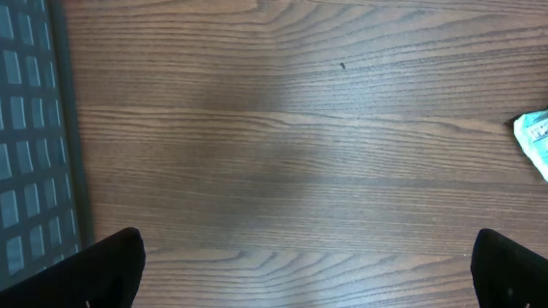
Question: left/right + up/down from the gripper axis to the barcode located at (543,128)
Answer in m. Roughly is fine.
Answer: right: 0.26 m; down: 0.07 m

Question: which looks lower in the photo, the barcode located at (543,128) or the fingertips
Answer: the fingertips

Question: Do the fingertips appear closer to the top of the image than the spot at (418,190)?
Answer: no

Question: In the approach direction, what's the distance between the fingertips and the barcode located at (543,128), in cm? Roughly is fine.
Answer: 24 cm

